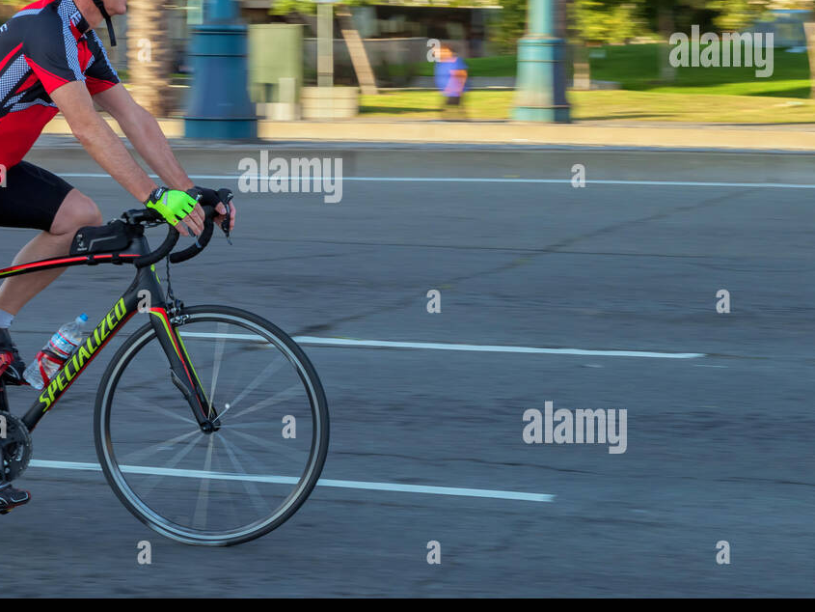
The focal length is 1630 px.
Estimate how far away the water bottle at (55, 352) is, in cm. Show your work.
Endpoints: (87, 315), (29, 384)
Actual size: about 28.5 cm
Size in pixels = sqrt((87 - 29)^2 + (384 - 315)^2) = 90 px
Distance = focal length * actual size / size in pixels = 1630 * 28.5 / 90 = 516.2 cm
